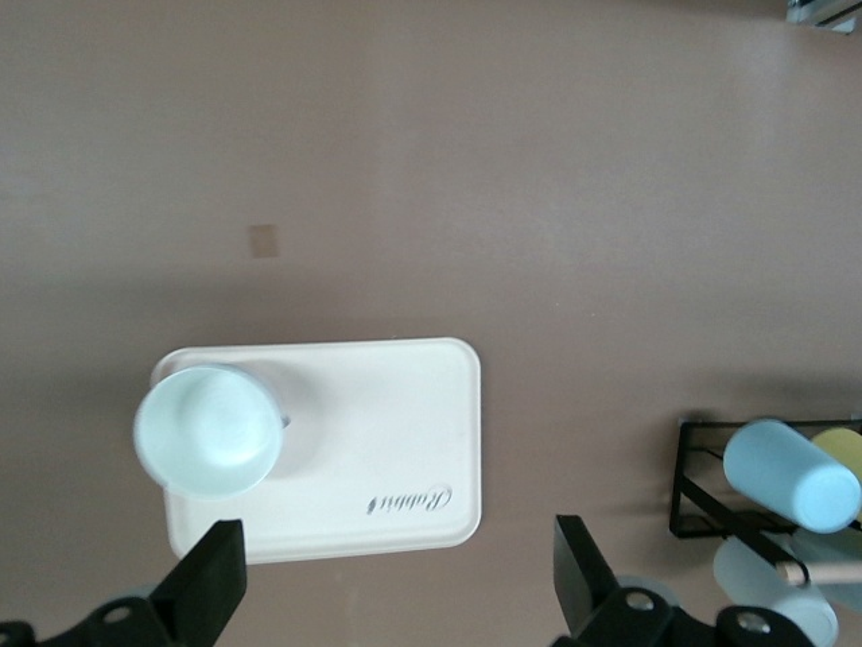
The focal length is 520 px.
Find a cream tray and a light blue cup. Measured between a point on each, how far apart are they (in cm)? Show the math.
Cream tray: at (391, 432), depth ≈ 52.0 cm
Light blue cup: at (791, 473), depth ≈ 42.0 cm
Difference across the image ≈ 33.3 cm
Depth difference = 52.0 - 42.0 = 10.0 cm
Straight-line distance = √(difference across the image² + depth difference²) = √(33.3² + 10.0²) = 34.8 cm
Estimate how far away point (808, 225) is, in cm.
53.6
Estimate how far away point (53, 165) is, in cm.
44.5
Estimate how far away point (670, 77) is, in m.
0.49
